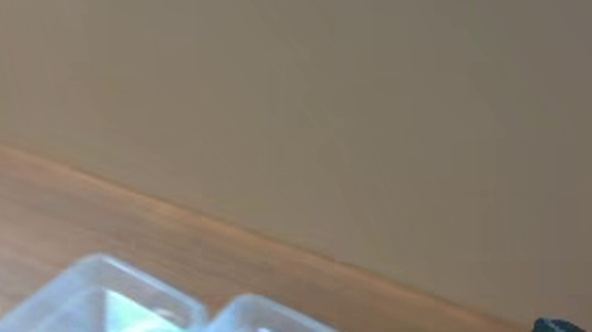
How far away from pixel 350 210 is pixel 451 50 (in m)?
0.217

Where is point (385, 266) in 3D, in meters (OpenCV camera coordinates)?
(0.095, 0.109, 0.782)

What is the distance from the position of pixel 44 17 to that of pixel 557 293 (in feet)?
2.089

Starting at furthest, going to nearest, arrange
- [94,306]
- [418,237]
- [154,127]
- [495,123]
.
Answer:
[154,127] → [418,237] → [495,123] → [94,306]

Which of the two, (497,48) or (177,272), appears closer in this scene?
(497,48)

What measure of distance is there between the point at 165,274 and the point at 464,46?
384 millimetres

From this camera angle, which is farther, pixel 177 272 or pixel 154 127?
pixel 154 127

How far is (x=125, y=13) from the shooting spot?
2.394ft

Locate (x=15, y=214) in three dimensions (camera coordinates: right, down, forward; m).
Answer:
(-0.335, 0.060, 0.777)

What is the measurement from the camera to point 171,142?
31.49 inches

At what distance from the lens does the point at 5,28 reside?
802mm

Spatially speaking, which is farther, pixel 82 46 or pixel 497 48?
pixel 82 46

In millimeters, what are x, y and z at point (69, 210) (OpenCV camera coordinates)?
(-276, 55, 800)

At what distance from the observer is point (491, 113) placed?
2.133 feet

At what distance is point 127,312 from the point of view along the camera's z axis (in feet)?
1.999

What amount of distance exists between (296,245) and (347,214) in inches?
3.29

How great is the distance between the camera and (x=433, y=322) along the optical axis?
2.421 ft

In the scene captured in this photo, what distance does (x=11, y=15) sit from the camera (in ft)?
2.591

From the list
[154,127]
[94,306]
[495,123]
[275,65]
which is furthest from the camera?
[154,127]

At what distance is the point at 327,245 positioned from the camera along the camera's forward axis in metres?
0.798

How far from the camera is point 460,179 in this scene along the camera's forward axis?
69.7 cm

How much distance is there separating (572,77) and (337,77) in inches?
8.17

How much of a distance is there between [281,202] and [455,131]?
219mm
